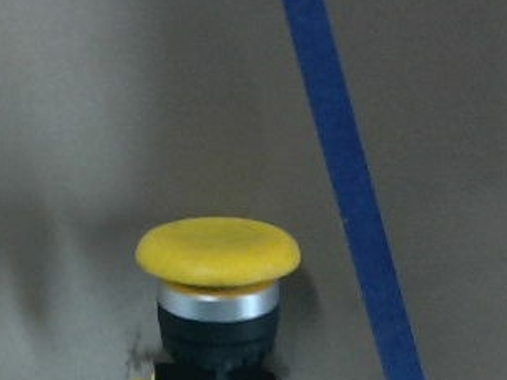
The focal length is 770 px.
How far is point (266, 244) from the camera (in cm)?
17.0
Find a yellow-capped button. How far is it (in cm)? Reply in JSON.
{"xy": [205, 251], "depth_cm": 16.6}
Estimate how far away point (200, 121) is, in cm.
19.1
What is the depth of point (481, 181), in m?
0.19
